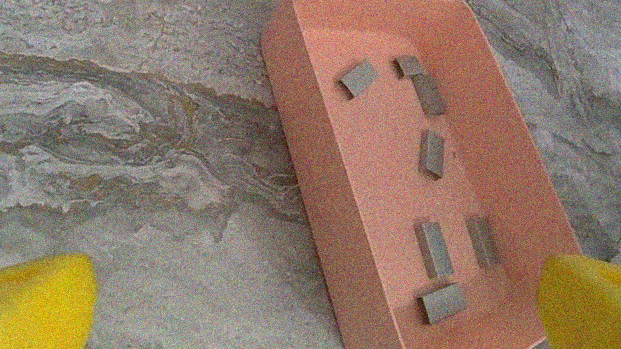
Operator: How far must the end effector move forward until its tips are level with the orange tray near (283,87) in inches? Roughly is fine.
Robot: 5
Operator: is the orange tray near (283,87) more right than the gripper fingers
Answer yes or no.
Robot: No
